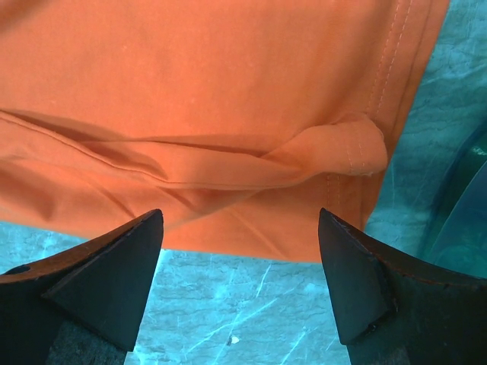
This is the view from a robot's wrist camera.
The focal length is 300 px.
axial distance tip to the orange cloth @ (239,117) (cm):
6.1
